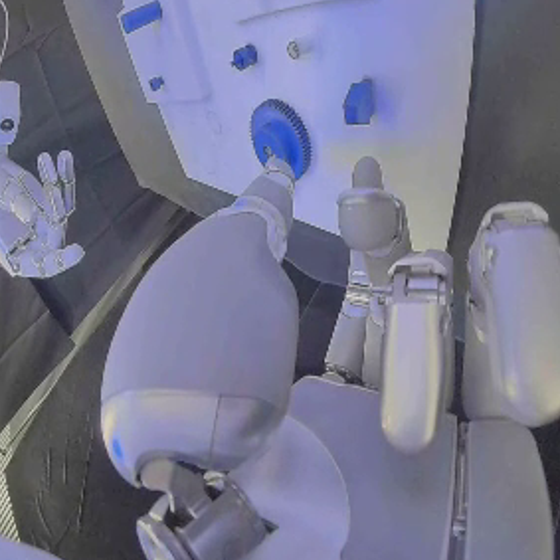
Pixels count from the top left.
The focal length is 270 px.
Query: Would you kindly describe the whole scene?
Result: A grey robotic hand reaches over a white surface, with one of its digits at a round, toothed blue part. Several other small blue pieces are spread across the surface. Another robotic hand is visible at the left, against dark fabric.
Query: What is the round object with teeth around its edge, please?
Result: It is a blue gear.
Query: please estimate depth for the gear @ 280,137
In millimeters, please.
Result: 193 mm.
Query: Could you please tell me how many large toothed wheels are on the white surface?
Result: One large toothed wheel.
